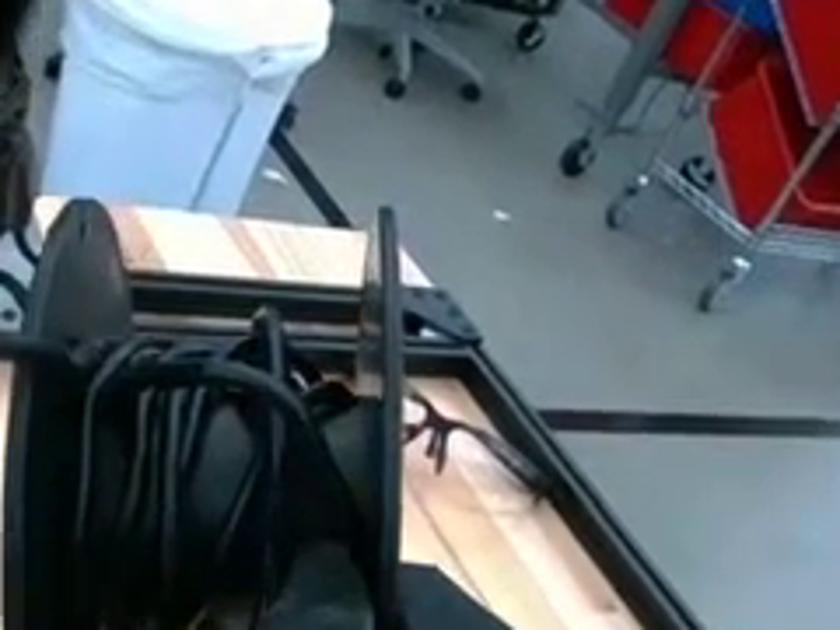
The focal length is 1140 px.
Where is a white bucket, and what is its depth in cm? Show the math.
Position in the image: (201, 19)
Edge pixels: (64, 59), (293, 88)
Apparent span = sqrt((293 - 64)^2 + (88 - 59)^2) = 231 px
Actual span: about 37.0 cm
Depth = focal length * actual span / apparent span = 1140 * 37.0 / 231 = 182.6 cm
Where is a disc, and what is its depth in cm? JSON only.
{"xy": [82, 306], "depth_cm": 12.9}
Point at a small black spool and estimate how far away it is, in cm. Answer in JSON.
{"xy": [330, 498], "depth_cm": 12.1}
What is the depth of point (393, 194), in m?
2.999
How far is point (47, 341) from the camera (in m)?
0.122
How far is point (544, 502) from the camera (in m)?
0.699
